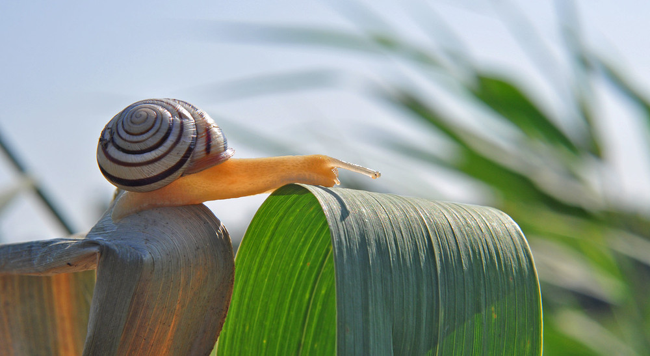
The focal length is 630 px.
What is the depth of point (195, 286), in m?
0.08
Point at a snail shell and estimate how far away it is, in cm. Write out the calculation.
Pixel: (159, 144)
Opposite edges: (97, 156), (221, 133)
Apparent span = √((221 − 97)² + (156 − 133)²) = 126 px
Real span ≈ 1.8 cm
Depth = focal length × real span / apparent span = 630 × 1.8 / 126 = 9.0 cm
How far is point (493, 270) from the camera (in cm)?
7.5
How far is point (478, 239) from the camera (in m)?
0.08
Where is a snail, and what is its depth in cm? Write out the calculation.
Pixel: (192, 159)
Opposite edges: (97, 150), (377, 177)
Apparent span = √((377 − 97)² + (177 − 150)²) = 281 px
Real span ≈ 4.2 cm
Depth = focal length × real span / apparent span = 630 × 4.2 / 281 = 9.4 cm
